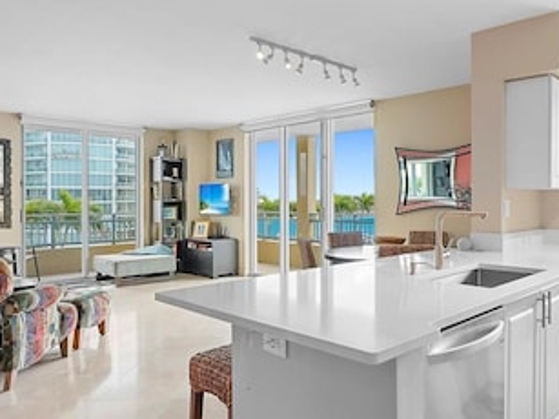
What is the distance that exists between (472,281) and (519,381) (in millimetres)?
808

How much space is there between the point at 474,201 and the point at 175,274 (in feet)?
20.6

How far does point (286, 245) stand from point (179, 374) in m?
4.15

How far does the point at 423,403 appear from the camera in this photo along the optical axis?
5.06 feet

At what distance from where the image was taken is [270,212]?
831cm

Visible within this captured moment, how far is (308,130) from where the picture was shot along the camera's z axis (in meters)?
7.48

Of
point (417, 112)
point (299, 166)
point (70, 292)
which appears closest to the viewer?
point (70, 292)

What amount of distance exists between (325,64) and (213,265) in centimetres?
461

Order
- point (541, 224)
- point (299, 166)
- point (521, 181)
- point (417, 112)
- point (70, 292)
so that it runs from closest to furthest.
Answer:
point (521, 181) < point (541, 224) < point (70, 292) < point (417, 112) < point (299, 166)

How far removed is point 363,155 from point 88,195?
14.3 feet

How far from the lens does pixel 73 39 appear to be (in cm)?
405

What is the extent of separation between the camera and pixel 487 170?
132 inches

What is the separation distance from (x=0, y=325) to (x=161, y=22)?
2.30 m

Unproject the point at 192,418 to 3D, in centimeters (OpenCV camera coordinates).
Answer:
(-38, 94, 242)

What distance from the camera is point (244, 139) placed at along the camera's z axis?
27.9ft

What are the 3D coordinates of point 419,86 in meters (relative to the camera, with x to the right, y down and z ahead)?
(1.55, -1.34, 5.43)

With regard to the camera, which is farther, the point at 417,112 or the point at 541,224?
the point at 417,112

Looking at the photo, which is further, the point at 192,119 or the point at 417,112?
the point at 192,119

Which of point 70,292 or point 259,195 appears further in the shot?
point 259,195

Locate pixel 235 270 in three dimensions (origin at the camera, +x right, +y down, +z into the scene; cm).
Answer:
(-67, 101, 877)

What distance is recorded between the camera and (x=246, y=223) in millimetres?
8565

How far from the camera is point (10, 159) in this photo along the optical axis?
7639 mm

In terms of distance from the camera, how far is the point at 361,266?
288cm
